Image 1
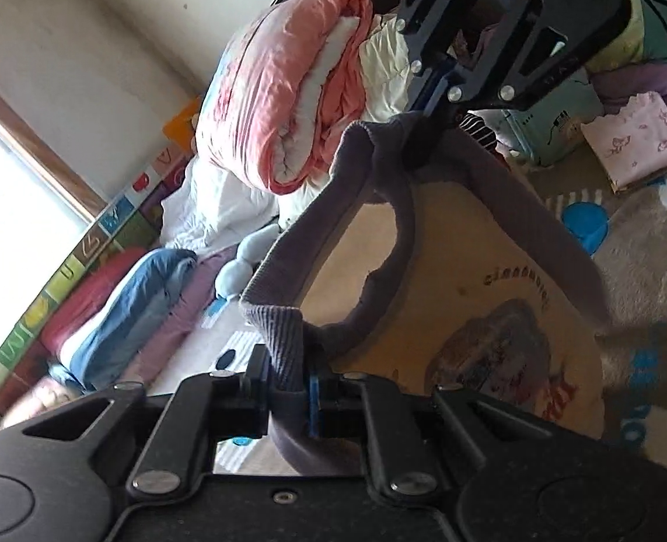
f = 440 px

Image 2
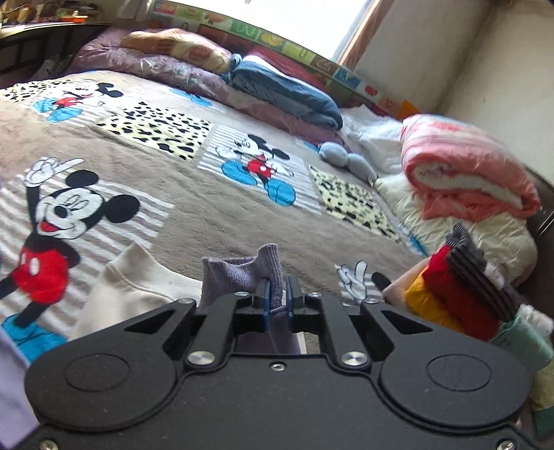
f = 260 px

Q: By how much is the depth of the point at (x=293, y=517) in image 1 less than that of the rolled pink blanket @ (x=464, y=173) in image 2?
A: 63.2 cm
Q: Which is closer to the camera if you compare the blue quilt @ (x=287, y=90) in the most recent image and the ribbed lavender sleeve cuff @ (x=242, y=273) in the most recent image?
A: The ribbed lavender sleeve cuff
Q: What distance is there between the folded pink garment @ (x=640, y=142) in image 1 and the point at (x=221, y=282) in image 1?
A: Approx. 104.0 cm
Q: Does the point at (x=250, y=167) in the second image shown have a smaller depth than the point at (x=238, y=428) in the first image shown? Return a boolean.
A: False
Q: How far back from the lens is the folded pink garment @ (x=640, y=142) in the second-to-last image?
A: Approx. 53.2 cm
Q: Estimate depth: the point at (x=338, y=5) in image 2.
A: Approx. 118.2 cm
